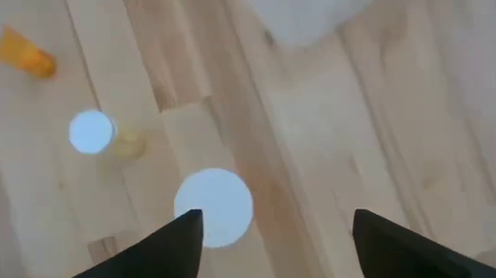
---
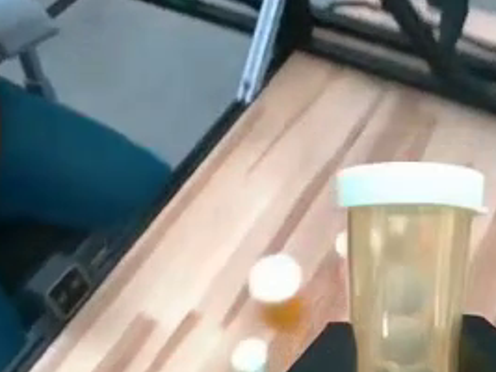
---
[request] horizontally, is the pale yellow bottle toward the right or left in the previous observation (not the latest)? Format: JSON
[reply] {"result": "left"}
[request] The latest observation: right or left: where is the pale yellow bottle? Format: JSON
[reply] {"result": "right"}
